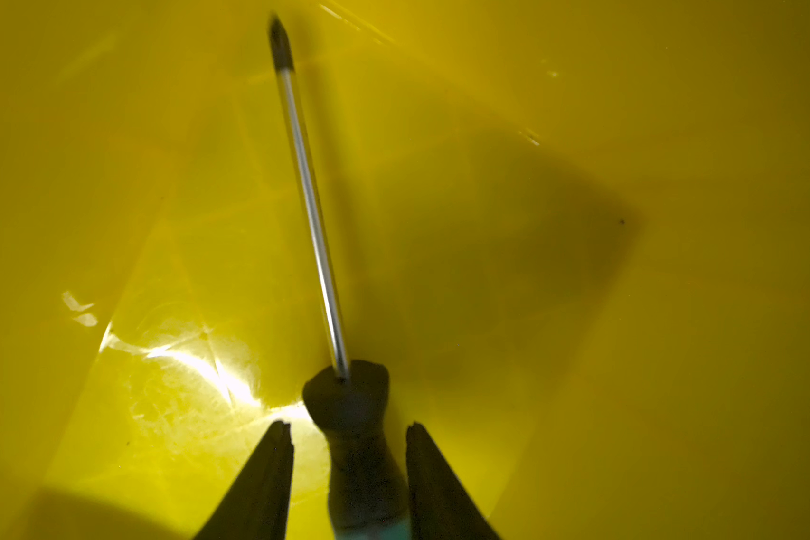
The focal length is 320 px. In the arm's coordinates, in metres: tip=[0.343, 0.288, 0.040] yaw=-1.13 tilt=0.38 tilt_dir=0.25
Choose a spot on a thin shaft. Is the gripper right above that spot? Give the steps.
Thin shaft: pixel (278, 34)
Spot straight below the gripper: (359, 437)
Gap right in the image ~ -0.023 m
Gap up in the image ~ 0.109 m
Image right, in the arm's axes = (cos(yaw), sin(yaw)) = (cos(-1.13), sin(-1.13)) = (0.427, -0.904)
Image up, in the arm's axes = (-sin(yaw), cos(yaw)) = (0.904, 0.427)
Move = gap right * image right + gap up * image up = -0.023 * (0.427, -0.904) + 0.109 * (0.904, 0.427) = (0.089, 0.067) m
Goal = tip + move = (0.343, 0.288) + (0.089, 0.067) = (0.432, 0.355) m
Distance to move = sqrt(0.089**2 + 0.067**2) = 0.111 m
Lined up (within 0.02 m)? 0.111 >= 0.02, so no
